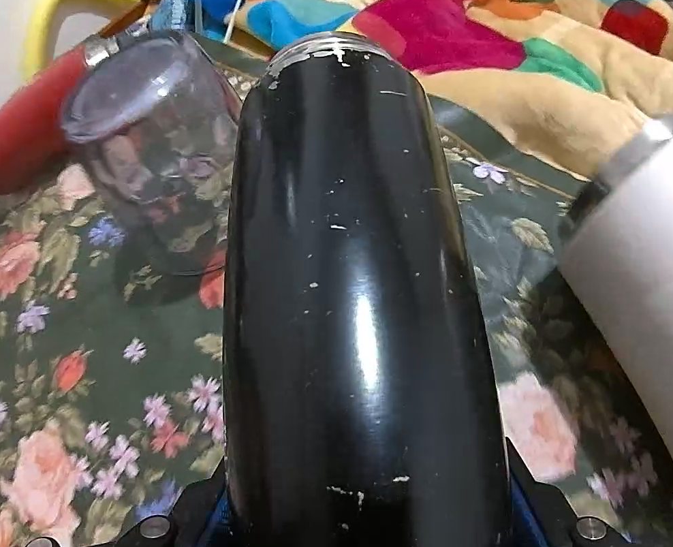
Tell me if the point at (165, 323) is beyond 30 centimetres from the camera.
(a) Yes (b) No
b

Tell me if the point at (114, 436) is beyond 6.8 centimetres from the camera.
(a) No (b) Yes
b

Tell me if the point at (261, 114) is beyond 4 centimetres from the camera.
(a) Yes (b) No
a

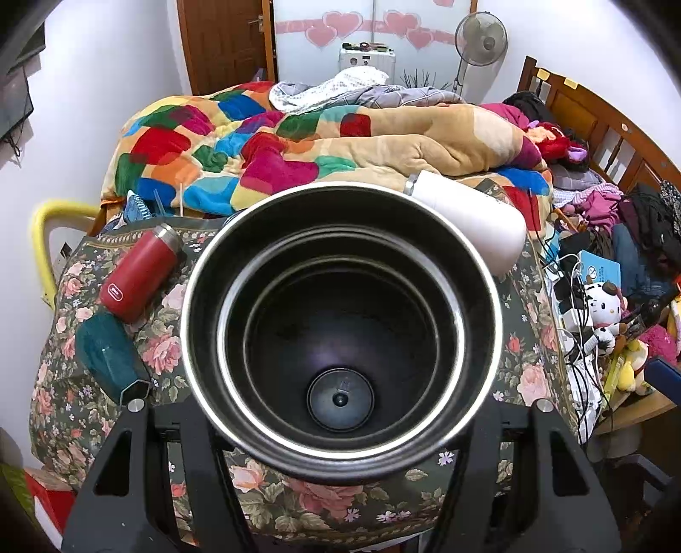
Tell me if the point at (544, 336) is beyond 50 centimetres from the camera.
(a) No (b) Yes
a

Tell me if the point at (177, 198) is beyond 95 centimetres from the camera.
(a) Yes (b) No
b

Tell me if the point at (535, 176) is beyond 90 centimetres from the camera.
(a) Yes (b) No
b

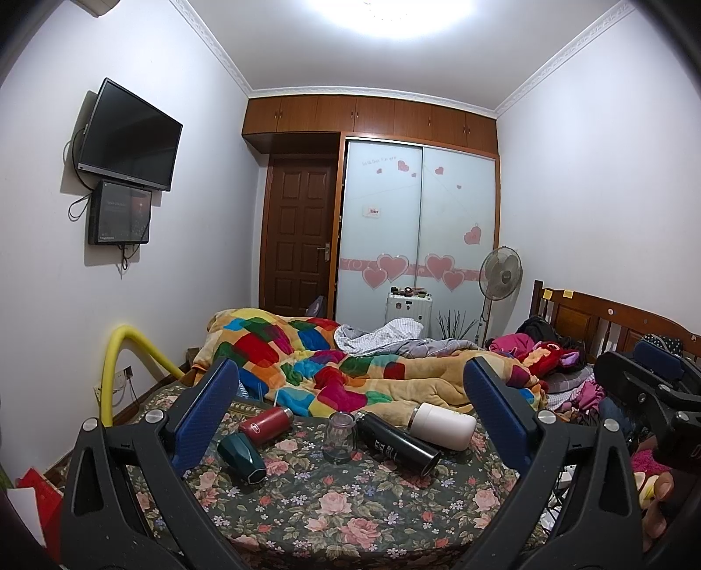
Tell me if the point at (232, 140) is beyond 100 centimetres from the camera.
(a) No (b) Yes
b

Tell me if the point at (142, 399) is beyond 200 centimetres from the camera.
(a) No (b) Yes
a

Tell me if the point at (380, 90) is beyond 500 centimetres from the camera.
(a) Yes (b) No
b

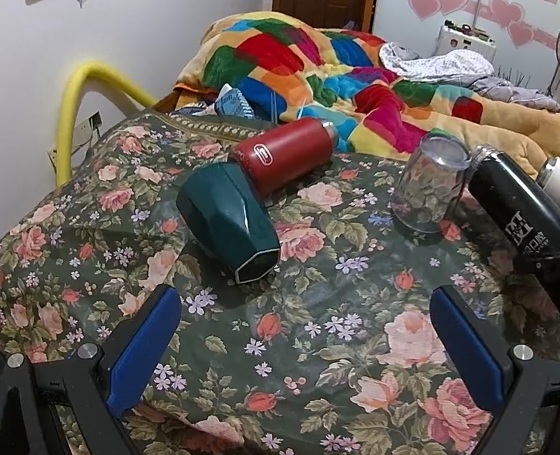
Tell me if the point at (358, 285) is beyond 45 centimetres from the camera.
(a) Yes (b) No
b

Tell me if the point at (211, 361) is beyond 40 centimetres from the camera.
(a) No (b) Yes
a

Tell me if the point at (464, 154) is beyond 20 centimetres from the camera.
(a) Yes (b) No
a

